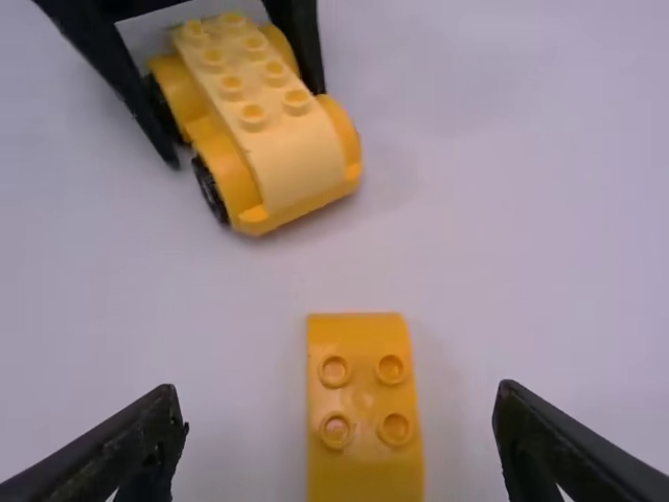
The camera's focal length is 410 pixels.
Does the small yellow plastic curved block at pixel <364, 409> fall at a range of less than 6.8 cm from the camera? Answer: no
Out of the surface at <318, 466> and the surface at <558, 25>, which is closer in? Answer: Of the surface at <558, 25> and the surface at <318, 466>, the one nearer the lens is the surface at <318, 466>.
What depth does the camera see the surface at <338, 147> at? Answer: Measured from the camera, the surface at <338, 147> is 14.2 cm away.
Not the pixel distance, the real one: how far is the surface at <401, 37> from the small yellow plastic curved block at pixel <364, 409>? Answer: The direct distance between the surface at <401, 37> and the small yellow plastic curved block at pixel <364, 409> works out to 20.3 cm.
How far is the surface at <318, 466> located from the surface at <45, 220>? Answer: The surface at <318, 466> and the surface at <45, 220> are 14.0 cm apart.
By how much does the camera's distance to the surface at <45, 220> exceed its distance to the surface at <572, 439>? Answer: Along the optical axis, the surface at <45, 220> is offset behind the surface at <572, 439> by 9.4 cm.
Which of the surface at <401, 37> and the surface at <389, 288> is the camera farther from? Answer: In terms of distance to the camera, between the surface at <401, 37> and the surface at <389, 288> the larger belongs to the surface at <401, 37>.
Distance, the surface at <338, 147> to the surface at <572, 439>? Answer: The distance separating the surface at <338, 147> and the surface at <572, 439> is roughly 10.9 cm.
